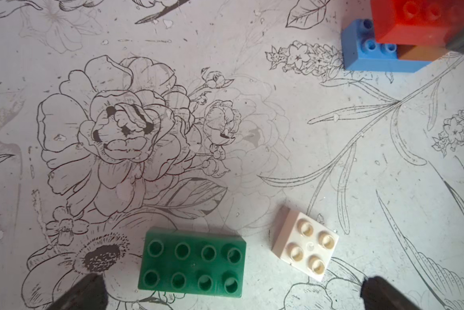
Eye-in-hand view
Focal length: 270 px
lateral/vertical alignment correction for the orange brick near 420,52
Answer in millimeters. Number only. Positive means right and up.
[+136, +53]

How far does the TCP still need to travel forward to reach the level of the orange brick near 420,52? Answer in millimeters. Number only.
140

